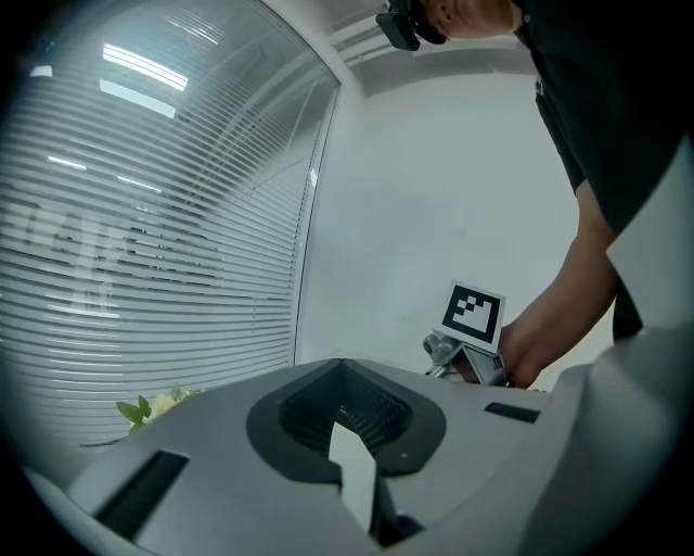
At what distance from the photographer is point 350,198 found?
63.5 centimetres

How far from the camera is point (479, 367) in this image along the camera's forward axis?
109mm

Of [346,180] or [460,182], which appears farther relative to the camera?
[346,180]

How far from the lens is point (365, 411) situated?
7.7 cm

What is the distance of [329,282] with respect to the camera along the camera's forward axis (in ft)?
2.074

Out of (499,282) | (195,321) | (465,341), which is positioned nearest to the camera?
(465,341)

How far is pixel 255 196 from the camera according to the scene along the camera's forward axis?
42.8cm

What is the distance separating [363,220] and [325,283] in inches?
11.20

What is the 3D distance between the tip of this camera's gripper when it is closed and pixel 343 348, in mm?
530

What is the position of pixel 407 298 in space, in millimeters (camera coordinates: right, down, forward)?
(200, 64, 518)

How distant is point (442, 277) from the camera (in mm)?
473

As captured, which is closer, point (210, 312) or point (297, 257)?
point (210, 312)

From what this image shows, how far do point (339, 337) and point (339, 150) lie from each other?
844 mm

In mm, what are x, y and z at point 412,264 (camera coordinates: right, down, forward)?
(219, -47, 518)

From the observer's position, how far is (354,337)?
583 millimetres

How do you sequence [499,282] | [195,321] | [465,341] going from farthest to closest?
[499,282]
[195,321]
[465,341]

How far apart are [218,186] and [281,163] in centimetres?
25.1

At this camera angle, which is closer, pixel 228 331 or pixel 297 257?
pixel 228 331

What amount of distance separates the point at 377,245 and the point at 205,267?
530mm

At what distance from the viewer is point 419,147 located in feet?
1.728

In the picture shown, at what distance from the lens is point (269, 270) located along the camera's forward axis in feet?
1.651

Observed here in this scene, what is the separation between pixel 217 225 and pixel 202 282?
151mm

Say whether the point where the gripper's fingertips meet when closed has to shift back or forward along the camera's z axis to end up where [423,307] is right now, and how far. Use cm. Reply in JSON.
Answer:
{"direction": "forward", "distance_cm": 38.4}

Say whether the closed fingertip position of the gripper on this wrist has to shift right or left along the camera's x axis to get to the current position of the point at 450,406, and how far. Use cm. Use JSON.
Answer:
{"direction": "right", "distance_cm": 3.3}

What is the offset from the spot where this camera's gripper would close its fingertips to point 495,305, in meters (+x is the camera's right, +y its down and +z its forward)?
(0.144, -0.026, 0.022)

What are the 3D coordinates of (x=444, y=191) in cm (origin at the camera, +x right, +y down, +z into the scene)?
(34.0, -30.4, 48.3)

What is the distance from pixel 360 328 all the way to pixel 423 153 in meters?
0.723
